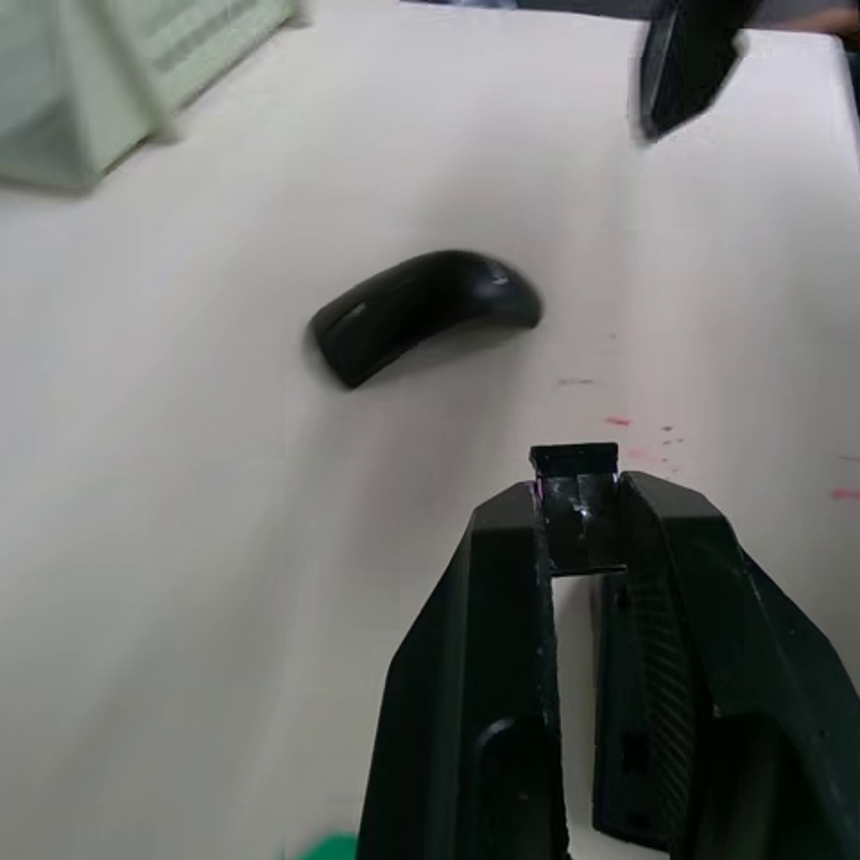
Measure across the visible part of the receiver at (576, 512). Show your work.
True span ≈ 1.9 cm
Opposite edges: (573, 445), (580, 574)
Span in the image = √((580 − 573)² + (574 − 445)²) = 129 px
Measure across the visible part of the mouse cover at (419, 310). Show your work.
True span ≈ 10.0 cm
Opposite edges: (314, 346), (523, 276)
Span in the image = √((523 − 314)² + (346 − 276)²) = 220 px
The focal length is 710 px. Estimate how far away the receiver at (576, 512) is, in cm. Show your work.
Depth = focal length × true span ÷ span in the image = 710 × 1.9 ÷ 129 = 10.5 cm
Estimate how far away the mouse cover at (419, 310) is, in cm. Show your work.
Depth = focal length × true span ÷ span in the image = 710 × 10.0 ÷ 220 = 32.3 cm
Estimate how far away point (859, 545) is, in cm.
25.8
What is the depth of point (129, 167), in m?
0.428
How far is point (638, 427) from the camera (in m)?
0.295
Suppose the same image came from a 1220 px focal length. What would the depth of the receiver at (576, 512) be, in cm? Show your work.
Depth = focal length × true span ÷ span in the image = 1220 × 1.9 ÷ 129 = 18.0 cm
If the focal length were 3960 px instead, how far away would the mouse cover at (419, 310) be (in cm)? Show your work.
Depth = focal length × true span ÷ span in the image = 3960 × 10.0 ÷ 220 = 180.0 cm
